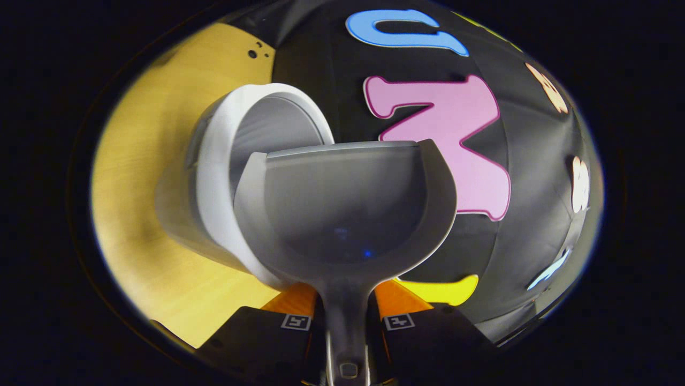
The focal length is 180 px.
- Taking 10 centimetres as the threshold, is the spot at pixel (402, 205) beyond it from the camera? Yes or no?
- Yes
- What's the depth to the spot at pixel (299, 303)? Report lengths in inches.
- 3.3 inches
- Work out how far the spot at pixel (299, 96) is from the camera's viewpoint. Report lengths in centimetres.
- 14.8 centimetres
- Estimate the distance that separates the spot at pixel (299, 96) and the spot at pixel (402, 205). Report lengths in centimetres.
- 16.8 centimetres
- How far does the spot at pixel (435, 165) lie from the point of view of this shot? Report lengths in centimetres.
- 15.7 centimetres
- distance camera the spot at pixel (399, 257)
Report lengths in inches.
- 5.3 inches
